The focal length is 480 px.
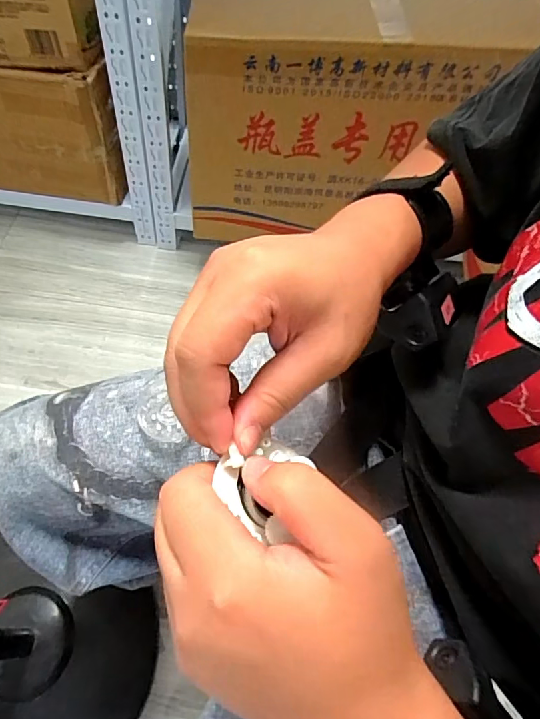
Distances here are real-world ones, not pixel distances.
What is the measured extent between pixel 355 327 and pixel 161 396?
0.237m

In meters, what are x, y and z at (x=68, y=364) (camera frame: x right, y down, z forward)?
(-0.469, 0.007, 1.046)

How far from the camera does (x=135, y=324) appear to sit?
1112mm

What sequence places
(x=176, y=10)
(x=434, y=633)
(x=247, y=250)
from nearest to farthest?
1. (x=247, y=250)
2. (x=434, y=633)
3. (x=176, y=10)

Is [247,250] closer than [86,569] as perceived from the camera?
Yes

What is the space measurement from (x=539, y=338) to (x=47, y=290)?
1.146 metres

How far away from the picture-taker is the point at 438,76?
0.772 metres

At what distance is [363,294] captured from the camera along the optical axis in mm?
213

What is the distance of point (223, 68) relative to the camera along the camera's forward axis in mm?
735

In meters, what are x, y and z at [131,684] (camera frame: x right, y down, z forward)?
(-0.238, 0.533, 0.811)

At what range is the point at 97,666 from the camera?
803 mm

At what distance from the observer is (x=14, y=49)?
0.789 m

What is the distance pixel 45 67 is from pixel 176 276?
539mm

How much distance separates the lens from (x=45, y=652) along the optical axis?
77.5 centimetres

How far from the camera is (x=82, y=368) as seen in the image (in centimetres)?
104.7

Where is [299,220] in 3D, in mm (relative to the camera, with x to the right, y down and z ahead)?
(55, -309, 1035)

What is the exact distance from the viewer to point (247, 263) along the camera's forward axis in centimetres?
18.5

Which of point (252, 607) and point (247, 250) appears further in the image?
point (247, 250)

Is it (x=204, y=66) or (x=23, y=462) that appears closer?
(x=23, y=462)

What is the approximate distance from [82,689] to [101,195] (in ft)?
3.217

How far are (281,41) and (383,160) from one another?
0.995 feet

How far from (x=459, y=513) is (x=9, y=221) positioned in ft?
4.338

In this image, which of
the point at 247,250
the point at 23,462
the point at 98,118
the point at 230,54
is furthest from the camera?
the point at 98,118
